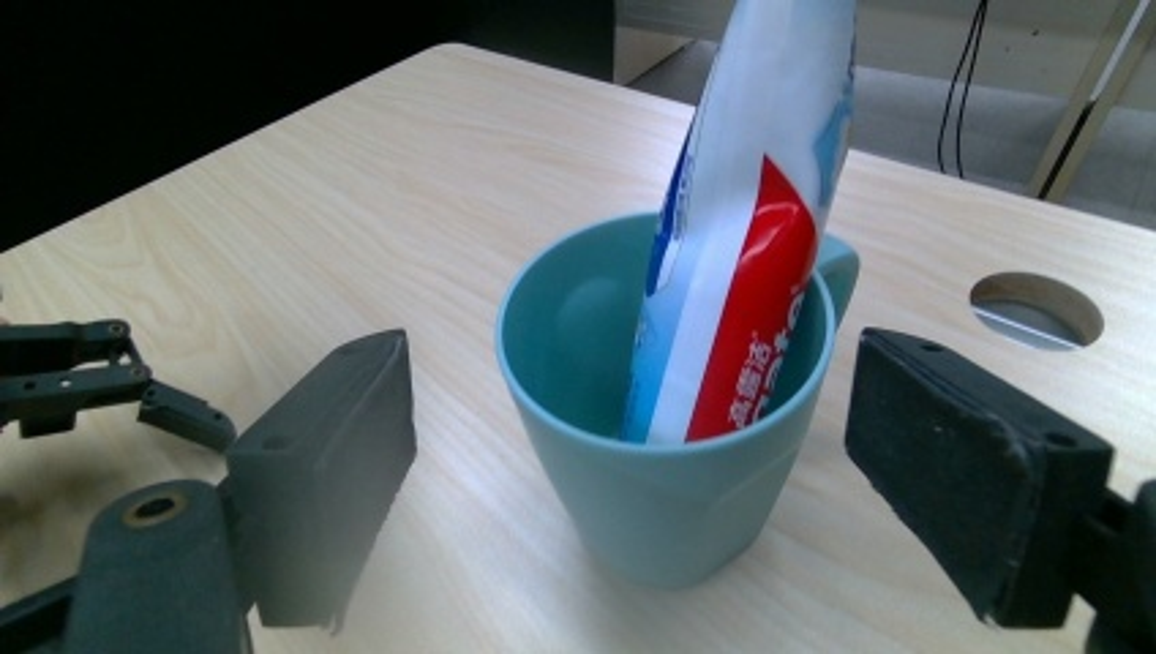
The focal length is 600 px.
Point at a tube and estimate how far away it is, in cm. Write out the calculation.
Location: (742, 230)
Endpoints: (664, 204), (823, 239)
Apparent size = sqrt((823 - 664)^2 + (239 - 204)^2) = 163 px
True size ≈ 4.3 cm
Depth = focal length * true size / apparent size = 600 * 4.3 / 163 = 15.8 cm
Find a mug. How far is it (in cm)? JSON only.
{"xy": [669, 450], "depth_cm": 12.4}
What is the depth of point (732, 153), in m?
0.142
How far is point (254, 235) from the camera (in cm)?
39.6
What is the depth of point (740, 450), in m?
0.128
